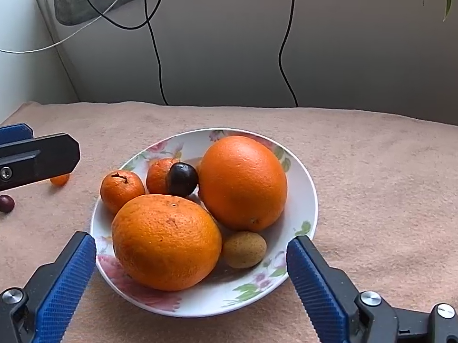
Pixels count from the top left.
Question: Now find how far the dark red cherry at (4, 202) is from the small brown fruit at (244, 248). In cm, please. A rough figure will do. Number only.
Answer: 29

Question: Looking at the small brown fruit at (244, 248), how wide is it? In cm, please. A rough figure will do. Number only.
Answer: 3

Question: Give me the depth of the dark red cherry at (4, 202). In cm, please. A rough figure will do. Number only.
Answer: 30

